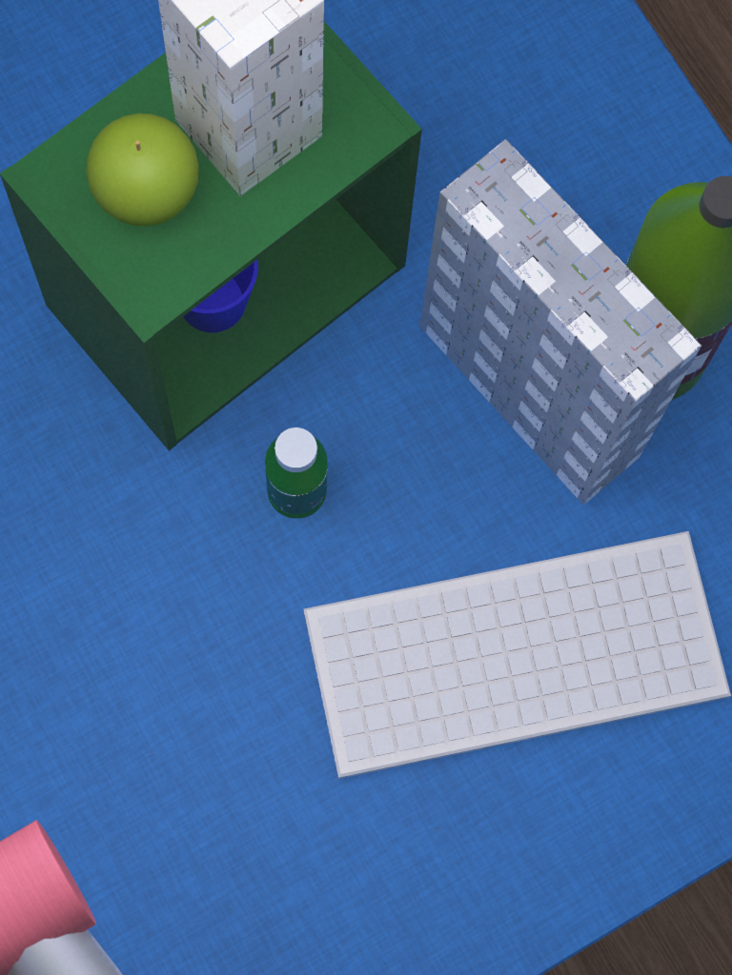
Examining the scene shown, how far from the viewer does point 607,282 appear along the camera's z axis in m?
1.414

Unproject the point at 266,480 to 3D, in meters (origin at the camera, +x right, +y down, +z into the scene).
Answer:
(-0.075, -0.005, 1.617)

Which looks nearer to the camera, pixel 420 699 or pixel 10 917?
pixel 10 917

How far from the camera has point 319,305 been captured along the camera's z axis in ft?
5.532

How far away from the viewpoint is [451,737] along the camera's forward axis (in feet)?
5.226

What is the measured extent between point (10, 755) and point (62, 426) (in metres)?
0.258

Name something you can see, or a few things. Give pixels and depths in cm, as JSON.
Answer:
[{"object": "keyboard", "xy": [515, 654], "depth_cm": 161.0}]

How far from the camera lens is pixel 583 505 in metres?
1.658

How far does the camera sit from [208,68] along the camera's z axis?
1289 millimetres

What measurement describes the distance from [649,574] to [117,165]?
532 millimetres

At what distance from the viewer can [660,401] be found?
148.3 cm

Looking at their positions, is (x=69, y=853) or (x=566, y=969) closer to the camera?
(x=69, y=853)

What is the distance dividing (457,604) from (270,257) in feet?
1.036

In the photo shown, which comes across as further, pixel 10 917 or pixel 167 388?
pixel 167 388

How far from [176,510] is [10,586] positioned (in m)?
0.139

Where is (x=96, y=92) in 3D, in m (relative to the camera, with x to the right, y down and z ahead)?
(-0.218, -0.320, 1.737)

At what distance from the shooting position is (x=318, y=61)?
4.377 feet

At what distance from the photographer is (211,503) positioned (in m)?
1.651
